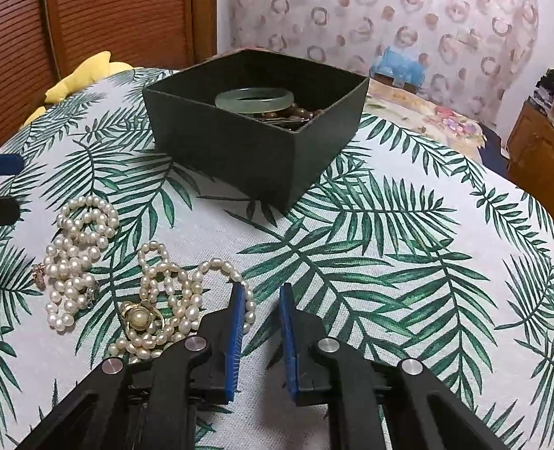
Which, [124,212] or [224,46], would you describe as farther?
[224,46]

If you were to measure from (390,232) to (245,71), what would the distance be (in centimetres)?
20.3

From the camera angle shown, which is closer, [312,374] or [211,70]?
[312,374]

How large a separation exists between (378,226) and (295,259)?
6.1cm

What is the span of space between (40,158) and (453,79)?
2133mm

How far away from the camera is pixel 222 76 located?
0.222 meters

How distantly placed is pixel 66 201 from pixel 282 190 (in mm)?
168

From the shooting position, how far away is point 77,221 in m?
0.146

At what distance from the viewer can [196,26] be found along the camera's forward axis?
108.0cm

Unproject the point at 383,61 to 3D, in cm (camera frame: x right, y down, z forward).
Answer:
(76.7, -114.9, 155.7)

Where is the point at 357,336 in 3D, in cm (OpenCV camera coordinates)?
(3.9, 5.3, 12.0)

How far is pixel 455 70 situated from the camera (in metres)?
1.351

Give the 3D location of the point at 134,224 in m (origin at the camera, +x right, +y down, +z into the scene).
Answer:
(-0.089, 0.000, 0.154)

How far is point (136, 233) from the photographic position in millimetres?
150

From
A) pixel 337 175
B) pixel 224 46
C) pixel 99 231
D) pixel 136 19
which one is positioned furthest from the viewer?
pixel 224 46

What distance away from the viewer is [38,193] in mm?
167

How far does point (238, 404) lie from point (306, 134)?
0.429 feet

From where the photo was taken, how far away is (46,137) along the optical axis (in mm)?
228

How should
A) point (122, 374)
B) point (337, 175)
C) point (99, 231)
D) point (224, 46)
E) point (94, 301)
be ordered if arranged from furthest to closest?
point (224, 46), point (337, 175), point (99, 231), point (94, 301), point (122, 374)

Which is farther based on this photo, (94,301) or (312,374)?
(94,301)

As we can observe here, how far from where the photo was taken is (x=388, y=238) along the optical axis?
6.25 inches

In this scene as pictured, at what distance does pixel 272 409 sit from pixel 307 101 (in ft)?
0.773

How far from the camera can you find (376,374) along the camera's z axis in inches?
2.73
